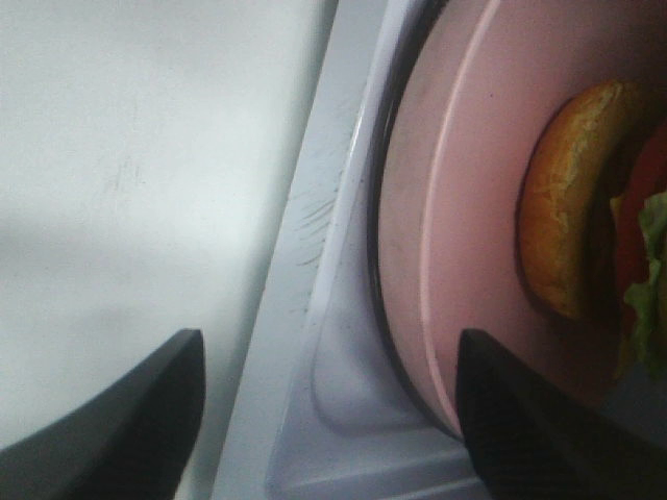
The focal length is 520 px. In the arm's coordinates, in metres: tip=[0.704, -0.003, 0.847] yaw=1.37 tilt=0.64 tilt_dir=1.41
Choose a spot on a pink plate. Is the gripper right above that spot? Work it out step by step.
Pink plate: at (388, 188)
Where the gripper would land: (181, 249)
Offset right in the image ≈ 0.038 m
Offset up in the image ≈ 0.031 m
Image right, in the arm's axes = (cos(yaw), sin(yaw)) = (cos(1.37), sin(1.37)) = (0.199, 0.980)
Image up, in the arm's axes = (-sin(yaw), cos(yaw)) = (-0.980, 0.199)
Move = offset right × image right + offset up × image up = 0.038 × (0.199, 0.980) + 0.031 × (-0.980, 0.199) = (-0.023, 0.043) m
Goal = tip + move = (0.704, -0.003) + (-0.023, 0.043) = (0.681, 0.040) m
Length of the move = √((-0.023)² + 0.043²) = 0.049 m
Lined up (within 0.02 m)? 0.049 ≥ 0.02, so no
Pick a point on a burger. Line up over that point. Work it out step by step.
Burger: at (567, 229)
Where the gripper would land: (181, 249)
Offset right in the image ≈ 0.124 m
Offset up in the image ≈ 0.004 m
Image right, in the arm's axes = (cos(yaw), sin(yaw)) = (cos(1.37), sin(1.37)) = (0.199, 0.980)
Image up, in the arm's axes = (-sin(yaw), cos(yaw)) = (-0.980, 0.199)
Move = offset right × image right + offset up × image up = 0.124 × (0.199, 0.980) + 0.004 × (-0.980, 0.199) = (0.021, 0.122) m
Goal = tip + move = (0.704, -0.003) + (0.021, 0.122) = (0.725, 0.119) m
Length of the move = √(0.021² + 0.122²) = 0.124 m
Already lined up (within 0.02 m)? 0.124 ≥ 0.02, so no
